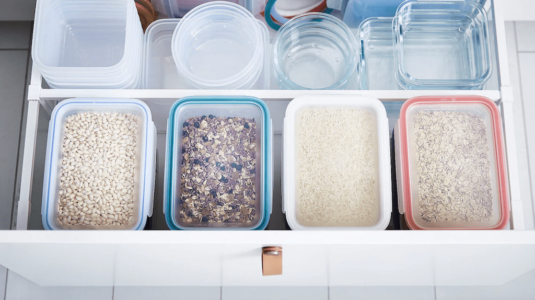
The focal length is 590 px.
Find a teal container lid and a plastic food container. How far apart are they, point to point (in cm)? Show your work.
Teal container lid: pixel (218, 166), depth: about 83.6 cm
Plastic food container: pixel (336, 164), depth: about 83.7 cm
Gap across the image: about 16.8 cm
Depth gap = 83.7 - 83.6 = 0.1 cm
Distance = sqrt(gap across the image^2 + depth gap^2) = sqrt(16.8^2 + 0.1^2) = 16.8 cm
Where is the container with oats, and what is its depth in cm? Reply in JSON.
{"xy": [451, 164], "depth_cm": 82.9}
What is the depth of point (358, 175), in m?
0.834
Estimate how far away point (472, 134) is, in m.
0.840
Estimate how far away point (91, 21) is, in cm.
92.6
